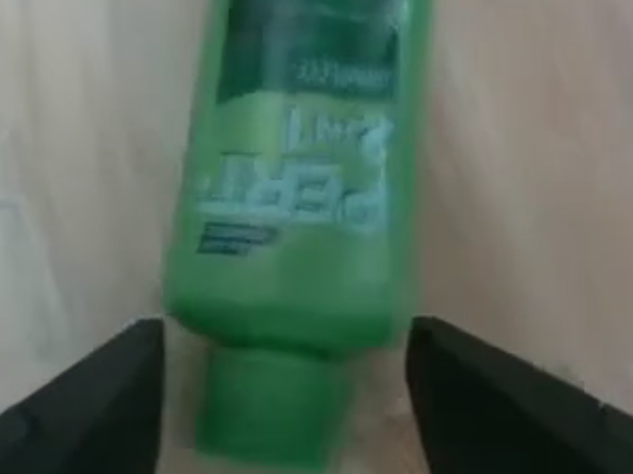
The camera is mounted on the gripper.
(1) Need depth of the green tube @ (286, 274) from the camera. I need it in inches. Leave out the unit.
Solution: 4
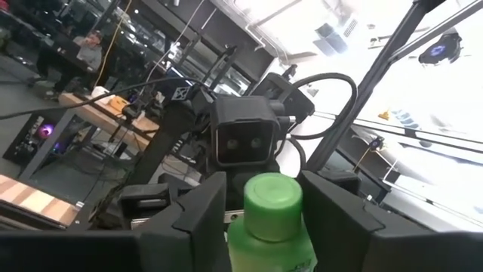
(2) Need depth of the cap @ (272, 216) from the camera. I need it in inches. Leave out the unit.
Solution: 3
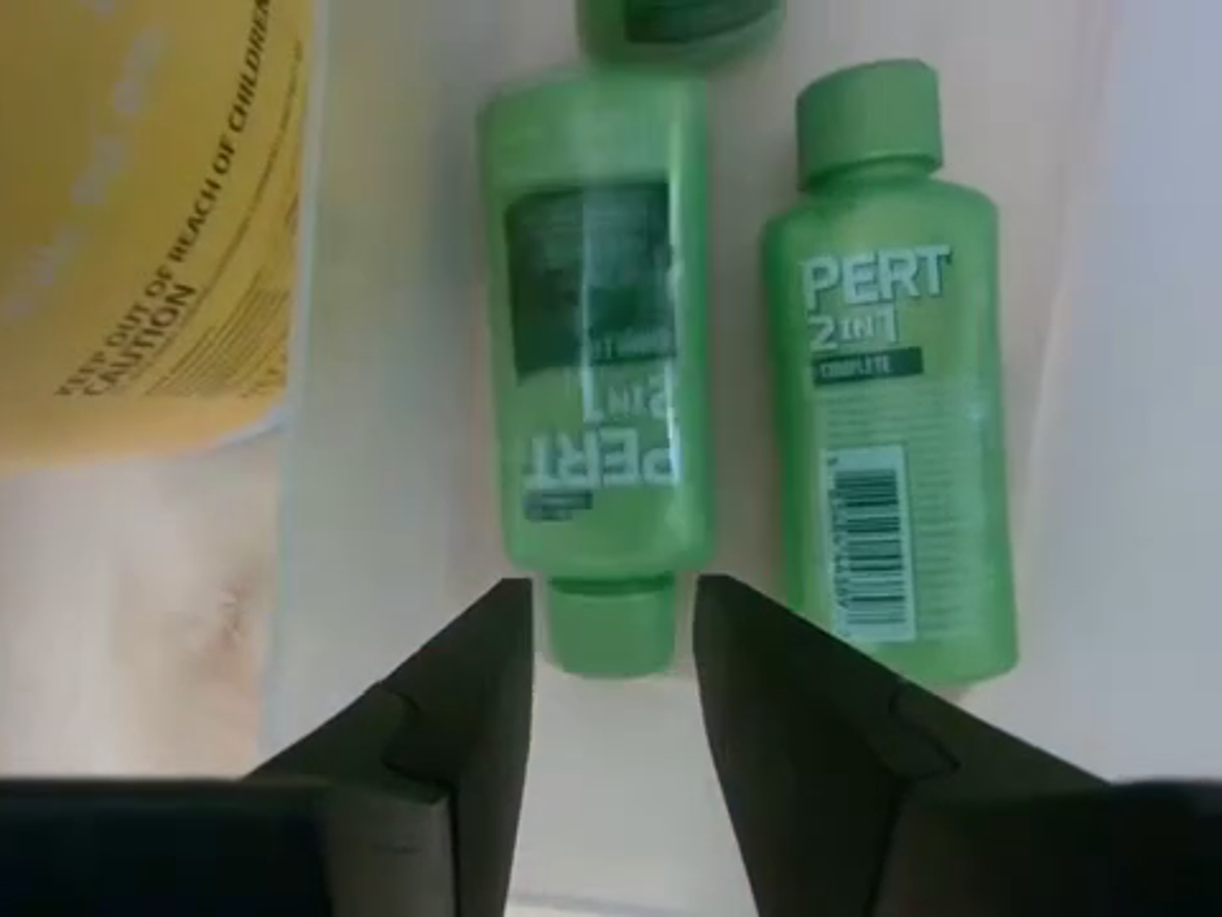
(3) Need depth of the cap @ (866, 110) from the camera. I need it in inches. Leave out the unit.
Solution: 5
